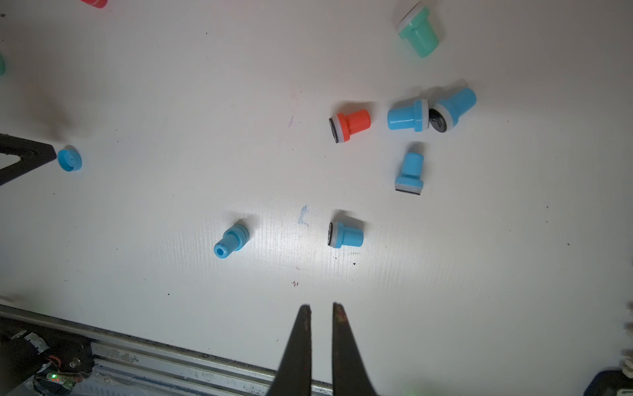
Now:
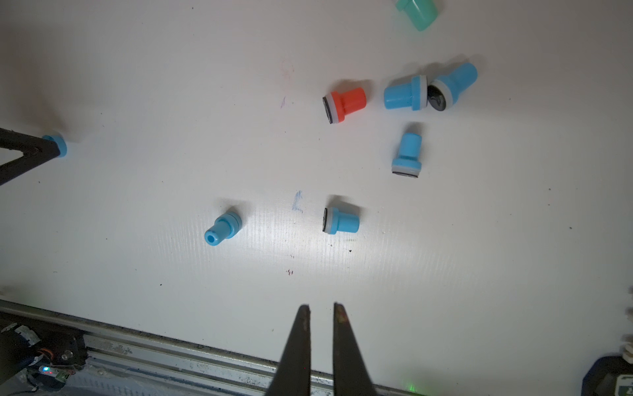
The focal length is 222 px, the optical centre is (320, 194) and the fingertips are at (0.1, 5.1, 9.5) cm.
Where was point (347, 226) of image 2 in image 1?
[352, 240]
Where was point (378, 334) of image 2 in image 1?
[381, 344]
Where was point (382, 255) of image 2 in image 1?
[385, 268]
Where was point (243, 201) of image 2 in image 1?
[251, 214]
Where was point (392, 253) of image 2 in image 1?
[395, 266]
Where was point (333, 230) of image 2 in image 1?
[338, 244]
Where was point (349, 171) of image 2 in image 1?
[353, 187]
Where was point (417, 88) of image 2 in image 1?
[419, 111]
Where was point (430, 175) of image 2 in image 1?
[432, 191]
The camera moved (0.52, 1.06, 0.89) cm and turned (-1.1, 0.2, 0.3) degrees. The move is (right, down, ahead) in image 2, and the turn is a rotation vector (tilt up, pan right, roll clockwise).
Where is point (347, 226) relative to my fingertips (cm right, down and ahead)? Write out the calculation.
Same point in image 1: (352, 240)
Lens distortion: small
Without the rotation = (352, 240) rotated by (1.1, -0.2, -0.3) degrees = (351, 235)
Disparity in y = 235 − 226 = 9 px, too small to triangulate
Depth by eye ≈ 22.7 cm
Right of the camera ≈ 2.8 cm
Down from the camera ≈ 3.0 cm
From the fingertips = (right, down, depth) − fingertips = (2.8, 3.0, 22.7) − (0.1, 5.1, 9.5) = (2.7, -2.1, 13.2) cm
Between the fingers? no
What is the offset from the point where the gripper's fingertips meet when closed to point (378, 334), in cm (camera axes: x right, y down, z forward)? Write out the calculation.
Same point in image 1: (381, 344)
Lens distortion: small
Without the rotation = (381, 344) rotated by (1.1, -0.2, -0.3) degrees = (380, 337)
Disparity in y = 337 − 334 = 3 px, too small to triangulate
Depth by eye ≈ 27.2 cm
Right of the camera ≈ 7.1 cm
Down from the camera ≈ 16.0 cm
From the fingertips = (right, down, depth) − fingertips = (7.1, 16.0, 27.2) − (0.1, 5.1, 9.5) = (7.0, 10.9, 17.7) cm
Between the fingers? no
